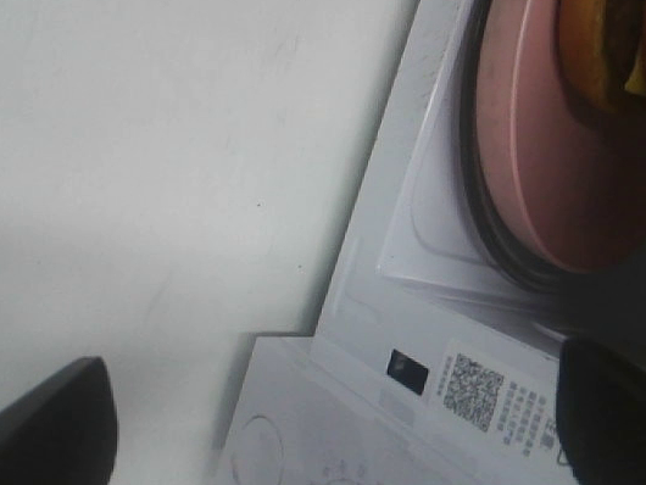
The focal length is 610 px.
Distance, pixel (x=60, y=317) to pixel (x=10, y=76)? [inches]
~4 in
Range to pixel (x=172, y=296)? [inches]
~11 in
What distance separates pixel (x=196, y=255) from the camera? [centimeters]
~28 cm
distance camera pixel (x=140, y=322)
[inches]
~11 in
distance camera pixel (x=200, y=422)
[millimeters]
~306 mm
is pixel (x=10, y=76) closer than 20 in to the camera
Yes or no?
yes
